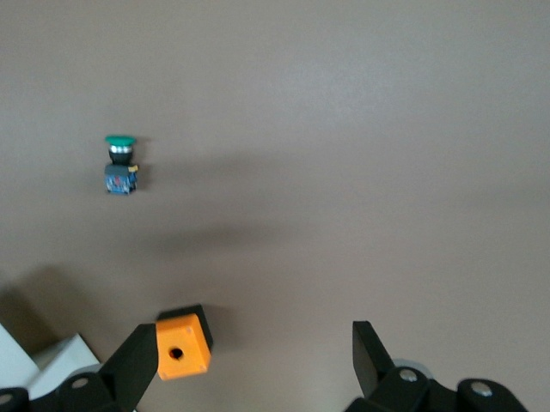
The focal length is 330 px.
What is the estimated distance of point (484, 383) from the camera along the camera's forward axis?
0.10 metres

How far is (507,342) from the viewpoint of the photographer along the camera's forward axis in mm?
550

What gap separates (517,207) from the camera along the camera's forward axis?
0.49 m

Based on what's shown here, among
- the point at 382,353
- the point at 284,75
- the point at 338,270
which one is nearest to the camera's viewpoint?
the point at 382,353

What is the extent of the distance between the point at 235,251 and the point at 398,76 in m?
0.34

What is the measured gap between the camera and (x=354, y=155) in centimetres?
47.3

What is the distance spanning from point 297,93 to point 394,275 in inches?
12.29

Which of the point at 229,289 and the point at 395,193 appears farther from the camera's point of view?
the point at 229,289

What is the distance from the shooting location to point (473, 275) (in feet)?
1.71

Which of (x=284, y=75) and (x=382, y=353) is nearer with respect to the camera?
(x=382, y=353)

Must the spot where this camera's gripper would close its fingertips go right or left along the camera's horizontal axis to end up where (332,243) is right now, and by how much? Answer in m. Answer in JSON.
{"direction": "right", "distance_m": 0.094}

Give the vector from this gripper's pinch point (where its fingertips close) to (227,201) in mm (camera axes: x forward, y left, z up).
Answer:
(325, 62, 69)

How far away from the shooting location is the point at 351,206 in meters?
0.49

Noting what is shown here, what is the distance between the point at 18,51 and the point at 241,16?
300mm

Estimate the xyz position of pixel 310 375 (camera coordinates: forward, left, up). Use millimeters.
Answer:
(565, -57, -288)

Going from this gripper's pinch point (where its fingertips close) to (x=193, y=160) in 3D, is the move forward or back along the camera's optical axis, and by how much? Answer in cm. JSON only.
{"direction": "forward", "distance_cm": 31.0}

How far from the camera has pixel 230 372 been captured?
563 mm

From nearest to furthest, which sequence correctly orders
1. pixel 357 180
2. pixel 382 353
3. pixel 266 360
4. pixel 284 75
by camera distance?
1. pixel 382 353
2. pixel 284 75
3. pixel 357 180
4. pixel 266 360

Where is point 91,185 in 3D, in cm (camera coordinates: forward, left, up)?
(48.3, 27.1, 3.2)

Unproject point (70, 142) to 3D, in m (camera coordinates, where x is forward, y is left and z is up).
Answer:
(0.467, 0.292, 0.091)

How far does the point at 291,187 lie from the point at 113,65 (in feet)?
0.96

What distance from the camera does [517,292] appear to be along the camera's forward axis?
20.74 inches

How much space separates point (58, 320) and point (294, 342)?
1.265 ft

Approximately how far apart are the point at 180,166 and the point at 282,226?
0.17 metres

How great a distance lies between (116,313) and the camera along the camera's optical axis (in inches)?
21.00

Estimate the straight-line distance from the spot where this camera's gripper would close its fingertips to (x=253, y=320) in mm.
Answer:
395

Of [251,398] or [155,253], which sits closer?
[155,253]
